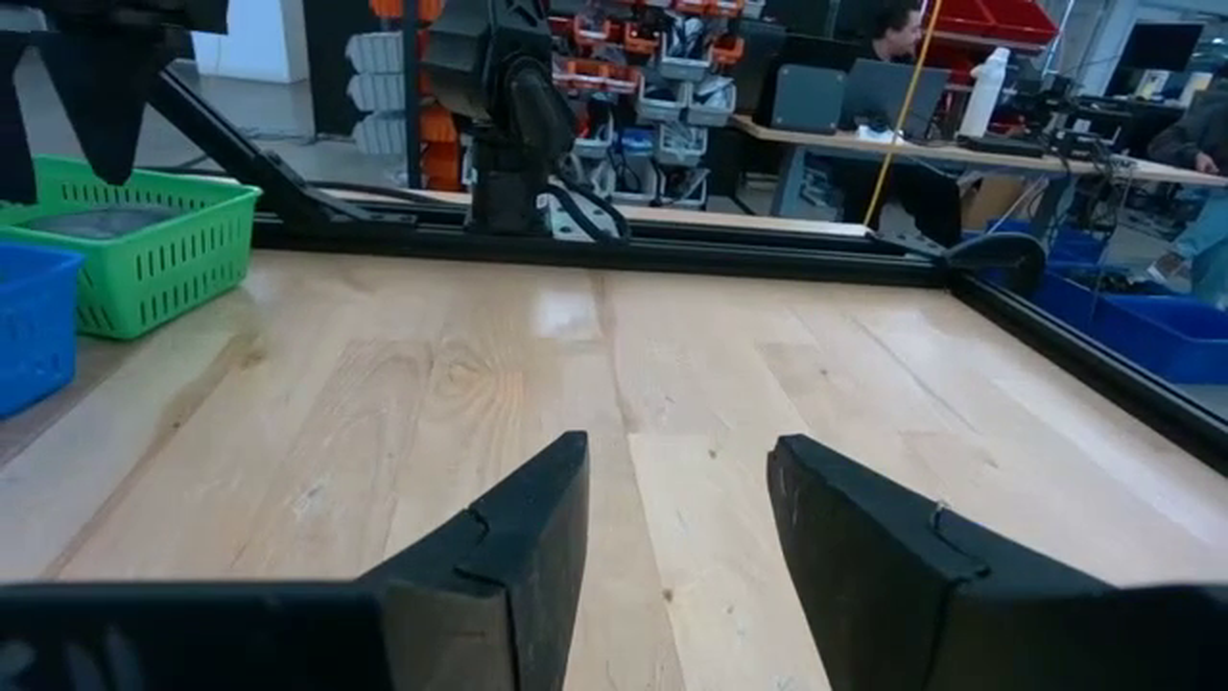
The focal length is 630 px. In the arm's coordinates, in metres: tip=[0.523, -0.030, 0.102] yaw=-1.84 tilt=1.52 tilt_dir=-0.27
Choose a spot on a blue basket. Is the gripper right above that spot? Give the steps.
Blue basket: at (35, 269)
Going straight down, the gripper lands: below the image
Offset right in the image ≈ -0.254 m
Offset up in the image ≈ 0.160 m
Image right, in the arm's axes = (cos(yaw), sin(yaw)) = (cos(-1.84), sin(-1.84)) = (-0.266, -0.964)
Image up, in the arm's axes = (-sin(yaw), cos(yaw)) = (0.964, -0.266)
Move = offset right * image right + offset up * image up = -0.254 * (-0.266, -0.964) + 0.160 * (0.964, -0.266) = (0.222, 0.202) m
Goal = tip + move = (0.523, -0.030) + (0.222, 0.202) = (0.745, 0.172) m
Length of the move = sqrt(0.222^2 + 0.202^2) = 0.300 m
Lined up (within 0.02 m)? 0.300 >= 0.02, so no
